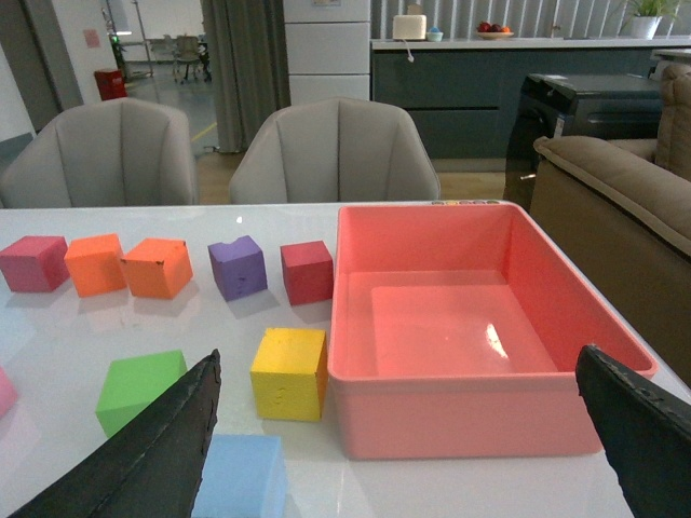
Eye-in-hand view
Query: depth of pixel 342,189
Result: Pixel 342,189 sits 110.0 cm from the camera.
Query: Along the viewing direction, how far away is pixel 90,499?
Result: The estimated depth of pixel 90,499 from the camera is 6.1 cm.
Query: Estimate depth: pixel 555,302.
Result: From the lens, pixel 555,302 is about 46.3 cm away.
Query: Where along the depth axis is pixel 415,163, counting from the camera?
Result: The camera depth at pixel 415,163 is 98.1 cm.
